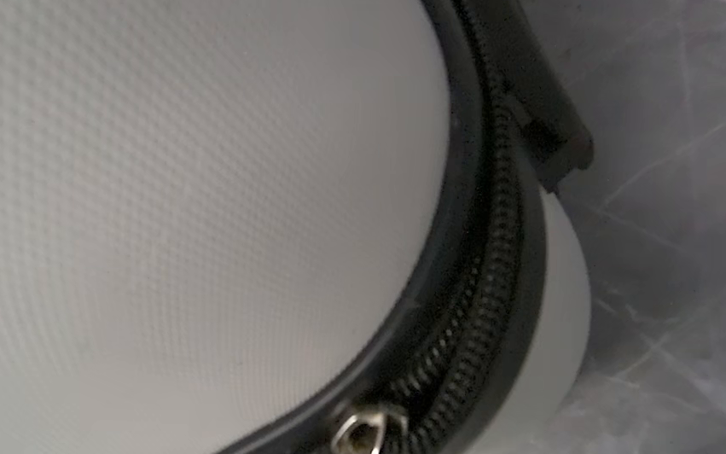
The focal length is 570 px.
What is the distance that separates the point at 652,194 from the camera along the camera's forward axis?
0.614 ft

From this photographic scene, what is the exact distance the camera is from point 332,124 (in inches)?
2.58

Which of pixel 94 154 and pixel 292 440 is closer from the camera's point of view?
pixel 94 154

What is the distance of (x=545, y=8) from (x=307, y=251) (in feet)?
0.64

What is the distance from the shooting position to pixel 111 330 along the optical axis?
62mm

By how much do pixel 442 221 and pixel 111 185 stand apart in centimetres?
4.4

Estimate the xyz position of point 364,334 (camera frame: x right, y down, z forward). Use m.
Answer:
(0.000, 0.014, 0.081)

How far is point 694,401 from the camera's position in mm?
164

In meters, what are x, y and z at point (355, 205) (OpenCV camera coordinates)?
(-0.001, -0.002, 0.071)

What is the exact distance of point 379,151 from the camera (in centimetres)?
7.1

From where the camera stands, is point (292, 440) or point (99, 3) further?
point (292, 440)

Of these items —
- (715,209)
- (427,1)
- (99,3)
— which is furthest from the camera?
(715,209)

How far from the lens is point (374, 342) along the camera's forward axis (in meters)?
0.08

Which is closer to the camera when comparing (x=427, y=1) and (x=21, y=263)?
(x=21, y=263)

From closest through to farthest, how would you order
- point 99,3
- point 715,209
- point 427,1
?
1. point 99,3
2. point 427,1
3. point 715,209

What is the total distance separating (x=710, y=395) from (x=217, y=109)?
0.534 ft

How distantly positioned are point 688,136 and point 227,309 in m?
0.17

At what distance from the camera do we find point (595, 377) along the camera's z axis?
0.589ft

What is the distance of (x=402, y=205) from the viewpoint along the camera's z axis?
7.6 cm

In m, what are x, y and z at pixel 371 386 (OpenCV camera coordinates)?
(0.001, 0.022, 0.082)

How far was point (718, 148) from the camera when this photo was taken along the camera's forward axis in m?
0.18
